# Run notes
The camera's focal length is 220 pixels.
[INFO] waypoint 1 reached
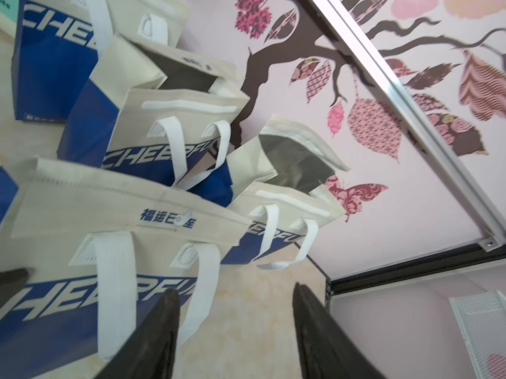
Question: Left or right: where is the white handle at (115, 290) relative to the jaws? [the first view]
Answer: Left!

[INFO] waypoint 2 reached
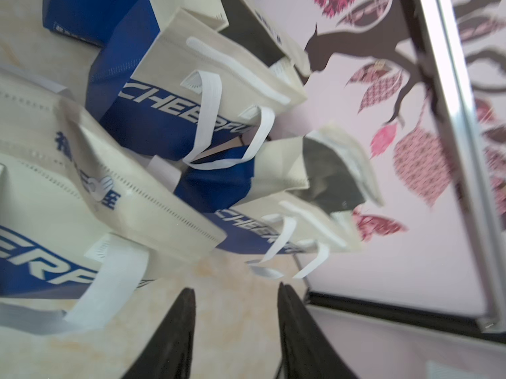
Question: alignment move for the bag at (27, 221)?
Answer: Just 11.3 cm left and 1.1 cm up.

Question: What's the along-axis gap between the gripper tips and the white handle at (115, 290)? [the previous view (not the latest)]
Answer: 4.3 cm along the approach axis.

